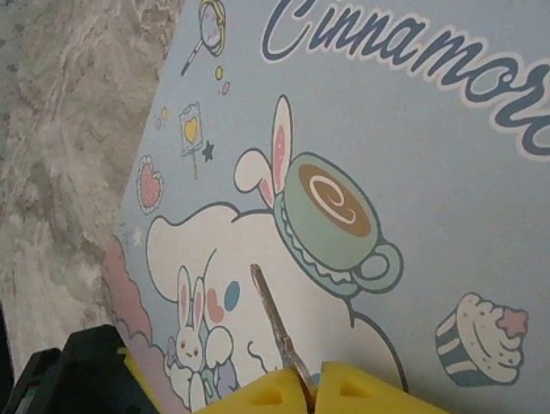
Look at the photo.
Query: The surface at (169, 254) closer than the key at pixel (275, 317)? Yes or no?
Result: No
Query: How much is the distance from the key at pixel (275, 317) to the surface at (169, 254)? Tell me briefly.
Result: Around 55 mm, point to point.
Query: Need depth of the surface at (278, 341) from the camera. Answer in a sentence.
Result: The camera is 107 mm from the surface at (278, 341).
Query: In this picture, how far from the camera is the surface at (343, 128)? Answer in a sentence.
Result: I'd estimate 104 mm.
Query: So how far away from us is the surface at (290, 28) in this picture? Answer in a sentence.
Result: Its depth is about 120 mm.
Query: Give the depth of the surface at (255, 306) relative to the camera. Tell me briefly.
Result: Roughly 120 mm from the viewpoint.
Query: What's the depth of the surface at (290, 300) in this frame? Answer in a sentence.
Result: The surface at (290, 300) sits about 112 mm away.
